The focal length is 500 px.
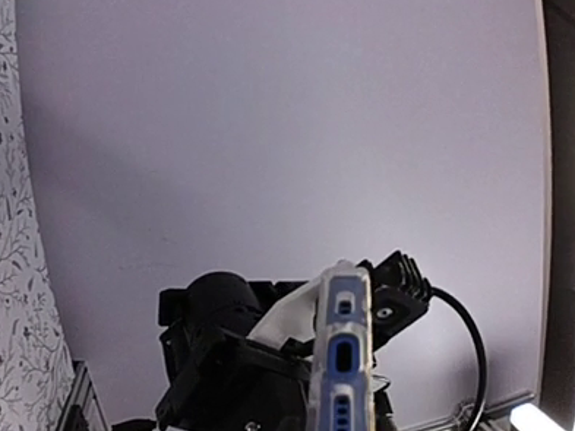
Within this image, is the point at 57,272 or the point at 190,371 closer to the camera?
the point at 190,371

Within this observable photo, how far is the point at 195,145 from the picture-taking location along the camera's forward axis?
2.516 feet

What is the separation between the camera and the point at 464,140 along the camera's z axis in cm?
85.8

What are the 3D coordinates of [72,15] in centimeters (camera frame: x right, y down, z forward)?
(-33.9, -30.2, 68.3)

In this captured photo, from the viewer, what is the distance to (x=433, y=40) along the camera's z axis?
0.808m

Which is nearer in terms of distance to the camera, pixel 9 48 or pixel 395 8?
pixel 9 48

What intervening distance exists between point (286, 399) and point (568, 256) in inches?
116.11

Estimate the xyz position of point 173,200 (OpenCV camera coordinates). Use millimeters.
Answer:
(-181, -22, 778)

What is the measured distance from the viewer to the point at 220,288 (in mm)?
328

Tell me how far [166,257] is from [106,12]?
40.0 centimetres

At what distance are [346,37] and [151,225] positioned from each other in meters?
0.439

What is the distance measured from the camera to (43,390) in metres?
0.585

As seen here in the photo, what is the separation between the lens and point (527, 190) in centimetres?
91.0

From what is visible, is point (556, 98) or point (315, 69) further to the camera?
point (556, 98)

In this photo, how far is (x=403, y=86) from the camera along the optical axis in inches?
32.08

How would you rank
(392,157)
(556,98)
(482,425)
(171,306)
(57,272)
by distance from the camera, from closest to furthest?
1. (171,306)
2. (57,272)
3. (392,157)
4. (482,425)
5. (556,98)

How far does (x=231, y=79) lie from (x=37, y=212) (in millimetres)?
375

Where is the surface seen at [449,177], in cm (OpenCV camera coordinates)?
(29.3, -6.7, 86.6)

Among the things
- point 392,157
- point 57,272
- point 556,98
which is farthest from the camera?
point 556,98

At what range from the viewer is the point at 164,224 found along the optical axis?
0.783 meters

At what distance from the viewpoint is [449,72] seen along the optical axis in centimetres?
82.6

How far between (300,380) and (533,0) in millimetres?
911

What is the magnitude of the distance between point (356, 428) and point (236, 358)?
0.518 ft
